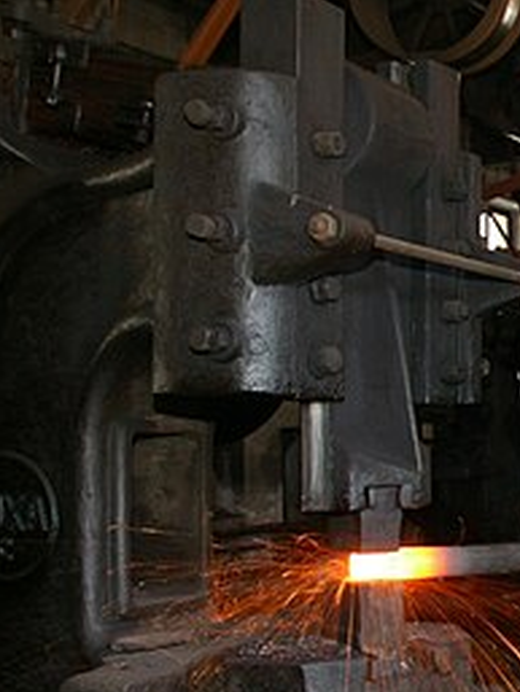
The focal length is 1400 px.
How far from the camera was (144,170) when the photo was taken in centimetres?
233

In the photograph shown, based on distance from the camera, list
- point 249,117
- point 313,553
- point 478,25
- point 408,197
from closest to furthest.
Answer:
point 249,117, point 408,197, point 313,553, point 478,25

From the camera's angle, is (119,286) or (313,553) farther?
(313,553)

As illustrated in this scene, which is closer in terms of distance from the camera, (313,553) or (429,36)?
(313,553)

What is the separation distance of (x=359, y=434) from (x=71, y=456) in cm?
50

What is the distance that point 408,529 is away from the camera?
627 cm

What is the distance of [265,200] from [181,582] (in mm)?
855

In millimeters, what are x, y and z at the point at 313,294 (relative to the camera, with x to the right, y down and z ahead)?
(83, -77, 2150)

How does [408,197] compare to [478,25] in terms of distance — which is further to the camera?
[478,25]

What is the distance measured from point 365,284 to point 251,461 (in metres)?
4.21

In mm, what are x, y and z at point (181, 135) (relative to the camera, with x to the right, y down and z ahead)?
(-116, -314, 2141)

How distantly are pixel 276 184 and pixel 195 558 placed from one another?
0.87 m

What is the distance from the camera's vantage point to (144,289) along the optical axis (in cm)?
234

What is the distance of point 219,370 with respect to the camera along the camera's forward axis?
2098 millimetres

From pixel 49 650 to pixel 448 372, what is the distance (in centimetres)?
86

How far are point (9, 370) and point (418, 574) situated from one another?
82cm

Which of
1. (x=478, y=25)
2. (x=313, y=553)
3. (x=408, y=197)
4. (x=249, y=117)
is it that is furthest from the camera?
(x=478, y=25)

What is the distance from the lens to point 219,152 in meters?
2.11

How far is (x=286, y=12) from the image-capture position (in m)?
2.20

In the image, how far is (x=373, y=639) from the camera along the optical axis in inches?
86.6

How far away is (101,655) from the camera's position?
2.35 meters

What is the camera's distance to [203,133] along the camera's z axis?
83.1 inches

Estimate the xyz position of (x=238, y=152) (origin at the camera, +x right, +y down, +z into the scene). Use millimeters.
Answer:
(-31, -285, 2097)
